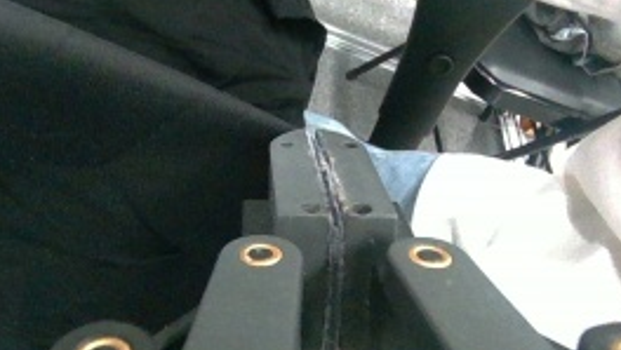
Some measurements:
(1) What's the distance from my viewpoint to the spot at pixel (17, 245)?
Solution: 0.185 metres.
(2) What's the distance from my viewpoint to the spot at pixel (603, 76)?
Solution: 1.019 metres.
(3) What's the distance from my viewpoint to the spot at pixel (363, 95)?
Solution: 1.377 metres.
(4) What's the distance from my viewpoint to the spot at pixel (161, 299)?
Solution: 0.197 metres.
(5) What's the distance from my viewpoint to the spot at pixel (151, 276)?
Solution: 0.195 metres.
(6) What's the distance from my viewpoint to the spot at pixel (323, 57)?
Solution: 1.401 metres.
